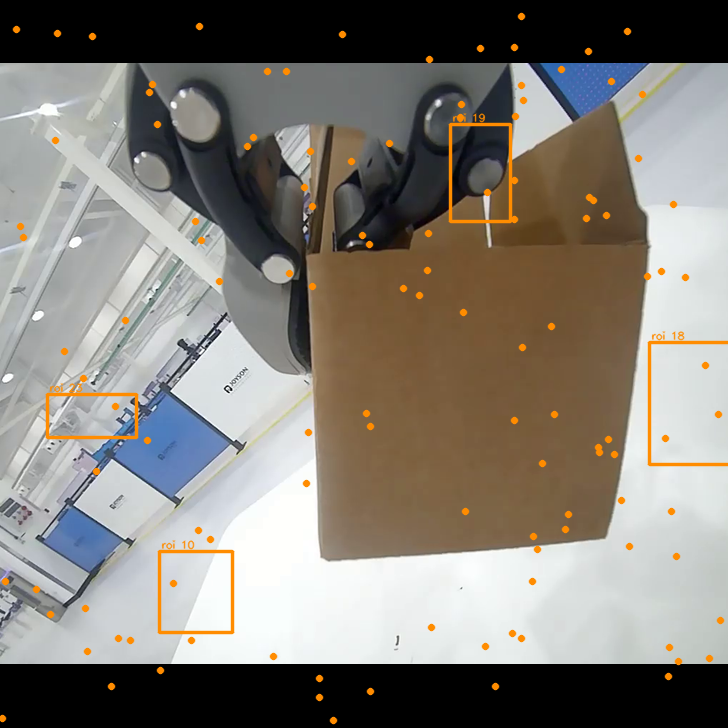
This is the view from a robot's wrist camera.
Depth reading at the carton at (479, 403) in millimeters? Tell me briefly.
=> Around 96 millimeters.
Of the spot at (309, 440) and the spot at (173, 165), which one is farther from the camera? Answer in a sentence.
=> The more distant is the spot at (309, 440).
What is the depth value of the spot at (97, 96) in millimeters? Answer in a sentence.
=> It's 3175 millimeters away.
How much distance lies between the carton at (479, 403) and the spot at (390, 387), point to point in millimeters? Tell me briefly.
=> approx 25 millimeters
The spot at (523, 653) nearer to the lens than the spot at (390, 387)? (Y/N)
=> N
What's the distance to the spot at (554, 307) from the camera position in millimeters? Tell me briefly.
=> Roughly 94 millimeters from the viewpoint.
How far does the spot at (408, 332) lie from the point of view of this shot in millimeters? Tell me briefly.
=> Looks like 89 millimeters.
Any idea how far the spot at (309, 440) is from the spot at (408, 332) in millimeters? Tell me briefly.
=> approx 2993 millimeters
